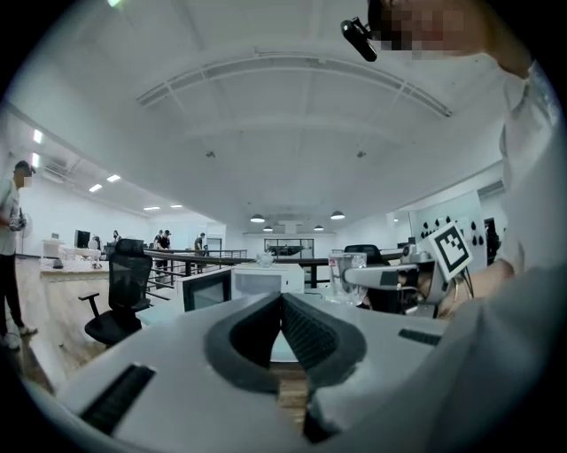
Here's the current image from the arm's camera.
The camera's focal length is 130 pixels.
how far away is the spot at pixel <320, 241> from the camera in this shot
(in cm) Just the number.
818.1
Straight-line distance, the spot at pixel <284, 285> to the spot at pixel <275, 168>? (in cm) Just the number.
390.0
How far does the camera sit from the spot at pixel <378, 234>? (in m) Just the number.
4.795
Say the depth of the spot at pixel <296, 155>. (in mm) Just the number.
3394
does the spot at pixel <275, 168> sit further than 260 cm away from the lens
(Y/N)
Y
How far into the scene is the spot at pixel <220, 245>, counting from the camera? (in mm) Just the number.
5929
